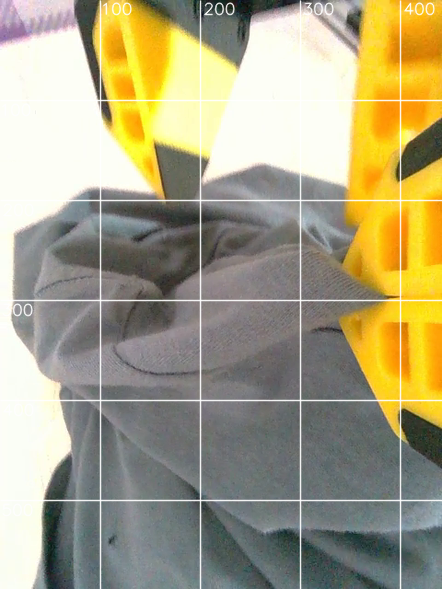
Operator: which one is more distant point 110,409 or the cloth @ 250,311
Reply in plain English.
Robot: Of point 110,409 and the cloth @ 250,311, the one with the larger depth is point 110,409.
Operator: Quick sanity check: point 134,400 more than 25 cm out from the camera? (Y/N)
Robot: N.
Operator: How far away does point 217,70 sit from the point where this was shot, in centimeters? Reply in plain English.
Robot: The depth of point 217,70 is 13.7 cm.
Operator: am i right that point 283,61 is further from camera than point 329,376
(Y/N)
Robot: Y.
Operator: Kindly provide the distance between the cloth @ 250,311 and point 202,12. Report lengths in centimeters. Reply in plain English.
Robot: The vector from the cloth @ 250,311 to point 202,12 has a length of 11.4 cm.
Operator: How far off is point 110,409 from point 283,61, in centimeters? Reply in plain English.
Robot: Measured in 3D, the distance from point 283,61 to point 110,409 is 41.3 cm.
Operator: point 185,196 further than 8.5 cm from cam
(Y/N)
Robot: Y.
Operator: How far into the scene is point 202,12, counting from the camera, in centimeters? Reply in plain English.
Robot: Point 202,12 sits 12.6 cm from the camera.
